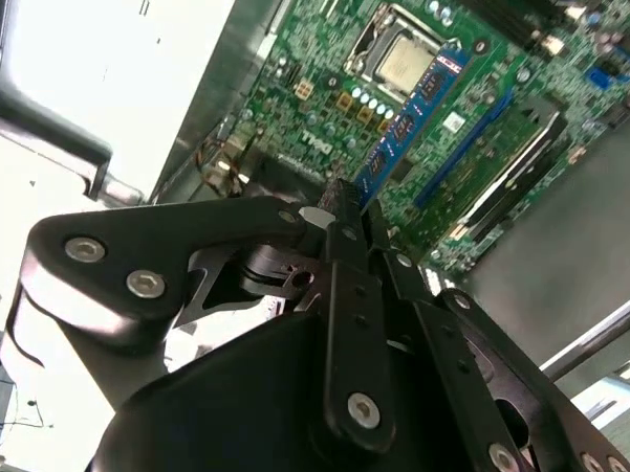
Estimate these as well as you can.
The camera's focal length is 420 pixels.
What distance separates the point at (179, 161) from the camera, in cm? roughly 24 cm
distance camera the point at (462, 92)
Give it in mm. roughly 304 mm
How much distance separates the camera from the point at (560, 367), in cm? roughly 23 cm
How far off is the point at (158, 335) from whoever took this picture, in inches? roughly 3 in
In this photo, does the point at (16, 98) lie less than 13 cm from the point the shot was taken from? no
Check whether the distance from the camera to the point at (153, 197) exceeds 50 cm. no
